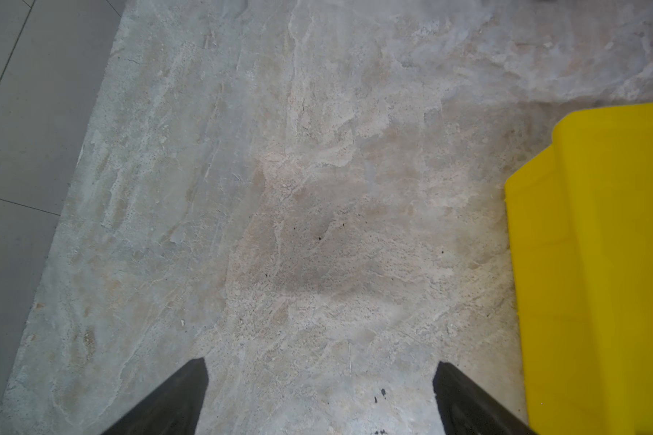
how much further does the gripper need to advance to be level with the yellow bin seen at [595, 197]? approx. 6.9cm
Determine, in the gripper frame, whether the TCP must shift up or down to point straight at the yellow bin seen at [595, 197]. up
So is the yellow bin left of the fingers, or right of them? right
